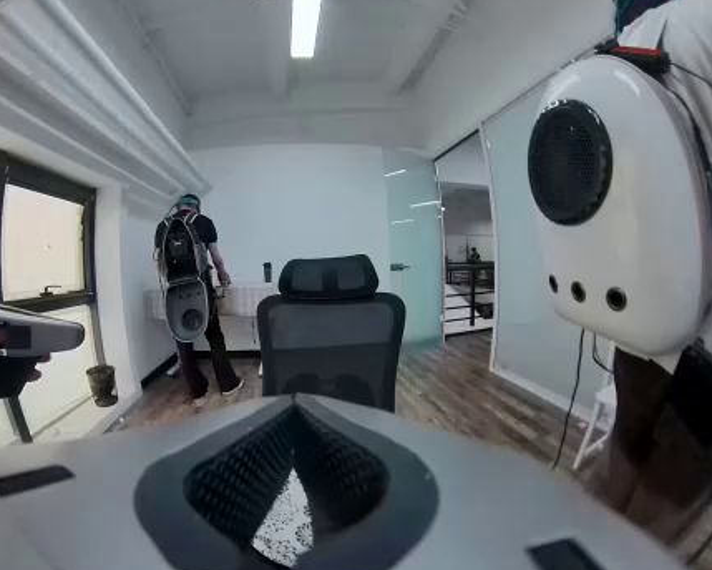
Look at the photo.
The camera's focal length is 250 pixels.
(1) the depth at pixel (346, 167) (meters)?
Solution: 2.73 m.
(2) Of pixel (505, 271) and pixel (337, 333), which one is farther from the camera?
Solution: Pixel (505, 271).
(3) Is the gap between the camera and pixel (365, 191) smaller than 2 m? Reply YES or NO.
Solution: NO.
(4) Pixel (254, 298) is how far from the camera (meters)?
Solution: 2.08 m.
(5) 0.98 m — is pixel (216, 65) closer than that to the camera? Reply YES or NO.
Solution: NO.
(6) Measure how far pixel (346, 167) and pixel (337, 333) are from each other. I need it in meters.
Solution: 2.42 m.
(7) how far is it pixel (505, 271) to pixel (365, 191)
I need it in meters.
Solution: 1.65 m.
